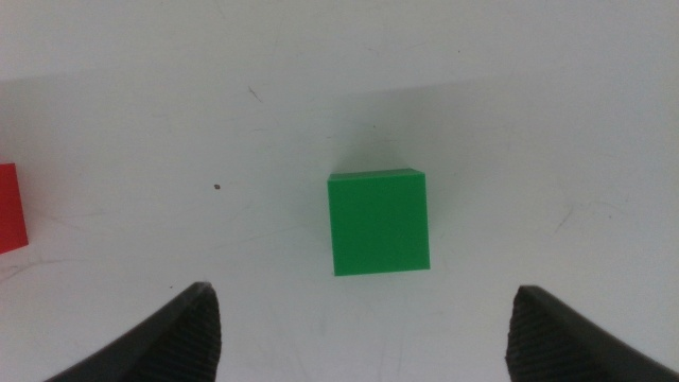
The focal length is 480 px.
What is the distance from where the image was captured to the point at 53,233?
295 mm

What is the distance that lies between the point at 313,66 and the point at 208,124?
0.236 feet

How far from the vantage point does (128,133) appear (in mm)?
289

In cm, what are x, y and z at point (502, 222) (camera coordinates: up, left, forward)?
(-1.9, -9.9, 29.5)

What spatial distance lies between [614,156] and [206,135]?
24.6 cm

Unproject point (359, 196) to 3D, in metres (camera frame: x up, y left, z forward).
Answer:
(-0.003, -0.010, 0.241)

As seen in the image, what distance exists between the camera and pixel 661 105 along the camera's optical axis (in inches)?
11.28

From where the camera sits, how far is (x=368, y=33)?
28.2 cm

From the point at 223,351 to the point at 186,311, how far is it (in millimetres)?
223

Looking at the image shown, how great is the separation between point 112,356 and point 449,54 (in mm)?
251

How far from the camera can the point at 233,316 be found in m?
0.301

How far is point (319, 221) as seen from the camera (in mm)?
295

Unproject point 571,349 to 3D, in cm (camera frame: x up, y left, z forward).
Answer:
(-3.0, -4.3, 9.0)

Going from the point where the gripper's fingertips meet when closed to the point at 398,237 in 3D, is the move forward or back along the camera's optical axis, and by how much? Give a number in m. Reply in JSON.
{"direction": "forward", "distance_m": 0.123}

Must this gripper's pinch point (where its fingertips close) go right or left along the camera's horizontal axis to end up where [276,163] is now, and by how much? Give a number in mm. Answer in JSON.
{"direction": "left", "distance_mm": 45}

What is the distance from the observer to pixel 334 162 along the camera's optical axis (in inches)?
11.46

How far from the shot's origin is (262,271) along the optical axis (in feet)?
0.978

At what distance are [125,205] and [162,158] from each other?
1.45 inches

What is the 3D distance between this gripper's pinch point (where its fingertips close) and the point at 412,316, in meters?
0.193

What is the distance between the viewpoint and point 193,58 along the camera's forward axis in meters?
0.284

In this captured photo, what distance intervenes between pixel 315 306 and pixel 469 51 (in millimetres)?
180

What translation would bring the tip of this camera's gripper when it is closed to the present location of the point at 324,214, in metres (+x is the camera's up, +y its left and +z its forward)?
(0.017, 0.016, 0.176)
